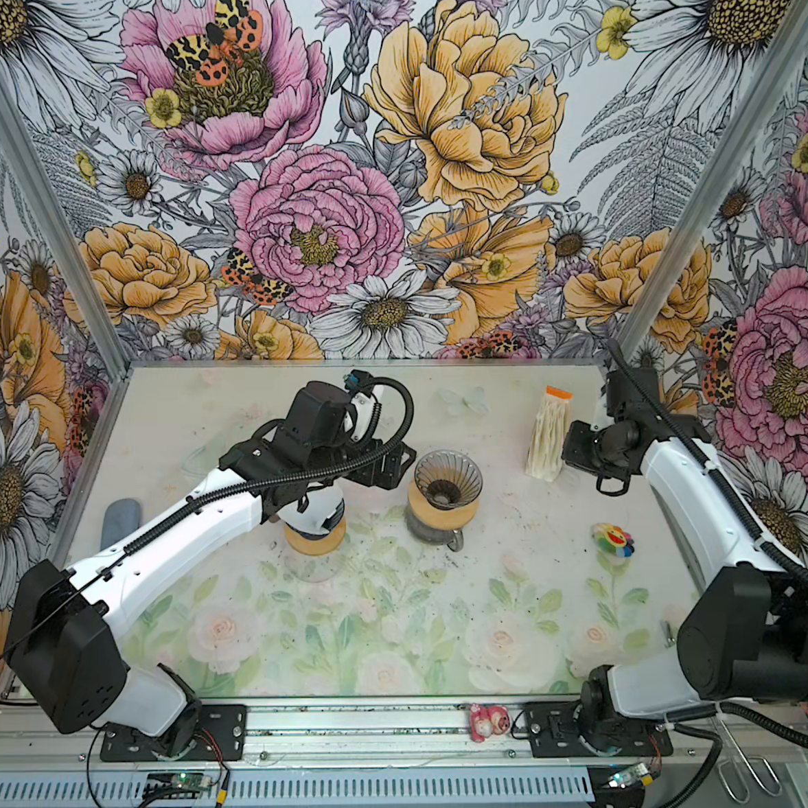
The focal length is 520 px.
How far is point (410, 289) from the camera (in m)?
1.125
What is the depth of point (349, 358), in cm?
127.8
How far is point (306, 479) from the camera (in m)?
0.522
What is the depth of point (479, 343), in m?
1.250
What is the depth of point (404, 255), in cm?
106.2
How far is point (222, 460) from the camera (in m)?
0.560
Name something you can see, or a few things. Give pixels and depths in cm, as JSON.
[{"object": "grey glass dripper cone", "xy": [452, 480], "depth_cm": 89.7}]
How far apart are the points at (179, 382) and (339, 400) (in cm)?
71.9
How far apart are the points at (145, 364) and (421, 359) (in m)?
0.676
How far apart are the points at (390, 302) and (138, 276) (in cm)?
53.7
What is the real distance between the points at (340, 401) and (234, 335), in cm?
69.2
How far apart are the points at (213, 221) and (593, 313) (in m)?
0.842
